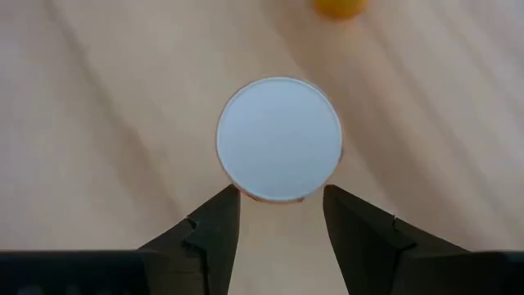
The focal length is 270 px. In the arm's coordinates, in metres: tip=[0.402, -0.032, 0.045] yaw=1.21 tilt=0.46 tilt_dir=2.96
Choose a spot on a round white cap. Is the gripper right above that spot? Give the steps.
Round white cap: pixel (279, 132)
Where the gripper would land: (285, 194)
Error right in the image ≈ -0.001 m
Error up in the image ≈ 0.023 m
Image right, in the arm's axes = (cos(yaw), sin(yaw)) = (cos(1.21), sin(1.21)) = (0.353, 0.936)
Image up, in the arm's axes = (-sin(yaw), cos(yaw)) = (-0.936, 0.353)
Move = error right × image right + error up × image up = -0.001 × (0.353, 0.936) + 0.023 × (-0.936, 0.353) = (-0.022, 0.007) m
New position = tip + move = (0.402, -0.032) + (-0.022, 0.007) = (0.380, -0.025) m
Distance to move = √((-0.022)² + 0.007²) = 0.023 m
Lined up (within 0.02 m)? 0.023 ≥ 0.02, so no
